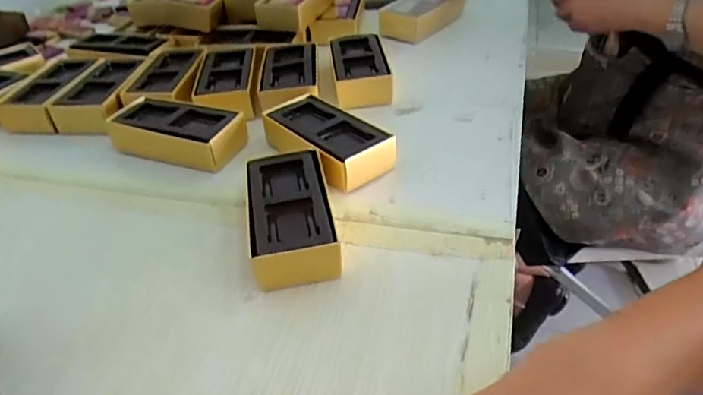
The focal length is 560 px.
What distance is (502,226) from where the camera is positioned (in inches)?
15.65

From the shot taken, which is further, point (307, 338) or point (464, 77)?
point (464, 77)

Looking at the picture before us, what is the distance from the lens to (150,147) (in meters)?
0.485

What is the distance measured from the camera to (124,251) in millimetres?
401

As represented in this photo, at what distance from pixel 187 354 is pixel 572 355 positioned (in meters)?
0.215

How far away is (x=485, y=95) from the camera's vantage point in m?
0.561

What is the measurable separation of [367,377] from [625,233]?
0.574 metres

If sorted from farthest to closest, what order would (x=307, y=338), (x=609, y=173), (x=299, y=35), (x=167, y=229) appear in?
(x=609, y=173) > (x=299, y=35) > (x=167, y=229) > (x=307, y=338)

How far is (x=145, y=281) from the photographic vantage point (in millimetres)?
374

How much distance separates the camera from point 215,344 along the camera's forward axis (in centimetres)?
32.9

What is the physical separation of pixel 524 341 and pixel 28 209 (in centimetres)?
97.4

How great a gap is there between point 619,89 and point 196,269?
2.296ft

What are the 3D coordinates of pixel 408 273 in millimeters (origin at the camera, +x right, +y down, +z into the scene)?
(39, 51, 374)

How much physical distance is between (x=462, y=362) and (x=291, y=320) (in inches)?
4.21

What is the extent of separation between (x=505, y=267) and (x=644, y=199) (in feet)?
1.489

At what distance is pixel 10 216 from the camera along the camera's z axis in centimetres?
45.0

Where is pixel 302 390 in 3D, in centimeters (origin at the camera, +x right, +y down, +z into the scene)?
(-2.7, 10.6, 30.5)

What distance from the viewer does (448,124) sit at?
526 millimetres

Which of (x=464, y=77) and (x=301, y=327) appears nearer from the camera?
(x=301, y=327)

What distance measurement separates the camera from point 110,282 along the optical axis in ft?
1.241

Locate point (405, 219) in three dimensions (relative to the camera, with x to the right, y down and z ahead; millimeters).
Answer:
(40, 17, 413)

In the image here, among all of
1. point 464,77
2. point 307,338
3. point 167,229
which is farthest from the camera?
point 464,77
